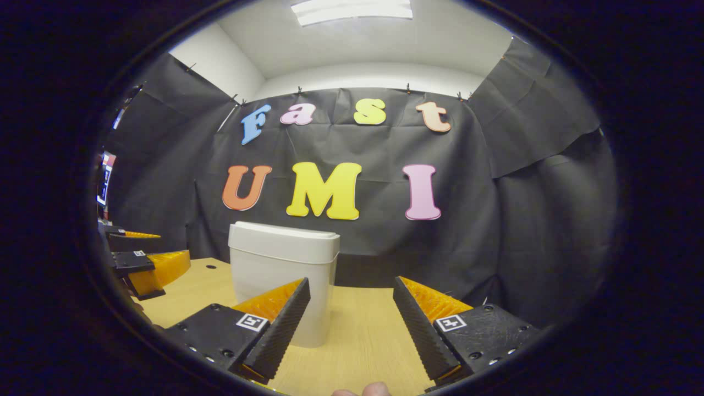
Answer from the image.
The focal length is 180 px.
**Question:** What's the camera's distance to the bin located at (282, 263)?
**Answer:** 24.5 centimetres

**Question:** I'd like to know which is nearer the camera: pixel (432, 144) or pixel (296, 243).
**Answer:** pixel (296, 243)

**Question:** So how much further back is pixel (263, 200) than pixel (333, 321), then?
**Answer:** 43.9 centimetres

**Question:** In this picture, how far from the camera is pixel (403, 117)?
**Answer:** 89.4 centimetres

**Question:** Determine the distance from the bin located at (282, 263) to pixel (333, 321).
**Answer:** 32.9 centimetres

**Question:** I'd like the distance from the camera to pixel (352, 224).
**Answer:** 78.9 centimetres

